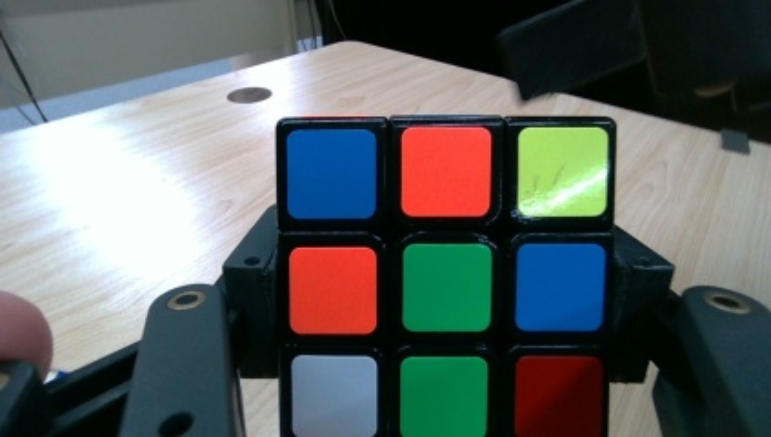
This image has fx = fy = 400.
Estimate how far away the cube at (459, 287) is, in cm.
6.7
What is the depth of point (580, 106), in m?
0.434
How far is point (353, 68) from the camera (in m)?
0.527
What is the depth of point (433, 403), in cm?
6.8
